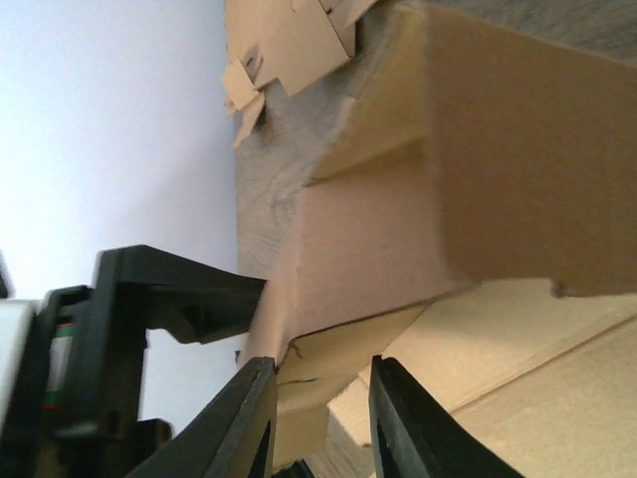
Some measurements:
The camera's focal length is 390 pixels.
Estimate, in the real 3D scene, the distance from the spot at pixel (134,455) to the spot at pixel (616,39). Answer: roughly 23 cm
Identify the one closer to the camera: the spot at pixel (67,196) or the spot at pixel (134,455). Answer: the spot at pixel (134,455)
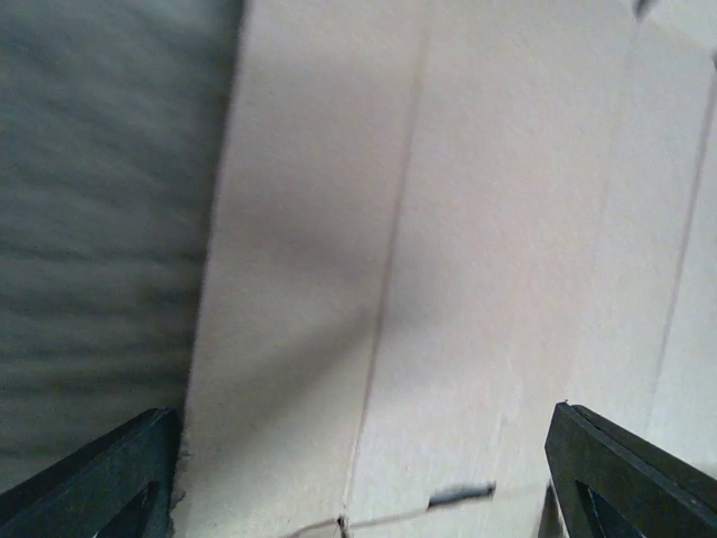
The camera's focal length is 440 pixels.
Estimate, in the real 3D scene, the distance from the spot at pixel (104,335) to the spot at pixel (140,435). Answer: roughly 2 cm
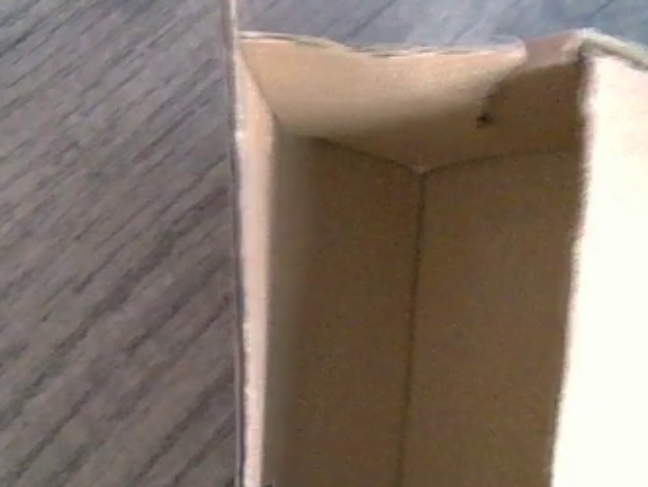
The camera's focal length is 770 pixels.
Estimate, in the real 3D scene, the distance from the spot at pixel (561,406) to the spot at pixel (20,277). Answer: roughly 13 cm
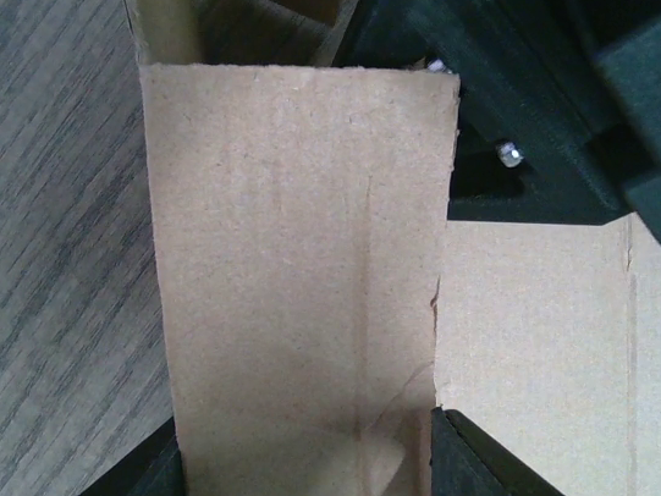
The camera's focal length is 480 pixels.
Estimate, in the real 3D scene, the distance from the spot at pixel (533,237) to the spot at pixel (488,214). Answer: roughly 8 cm
